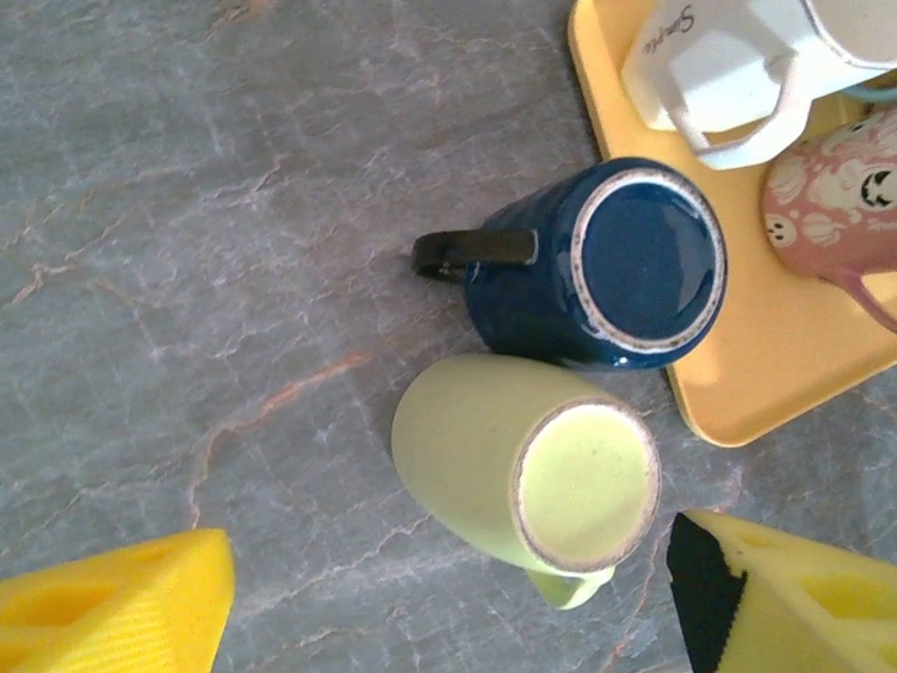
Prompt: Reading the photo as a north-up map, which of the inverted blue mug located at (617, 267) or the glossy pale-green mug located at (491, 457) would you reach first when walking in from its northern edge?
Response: the inverted blue mug

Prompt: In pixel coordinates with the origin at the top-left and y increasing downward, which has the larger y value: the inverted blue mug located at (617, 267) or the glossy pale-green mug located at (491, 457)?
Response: the glossy pale-green mug

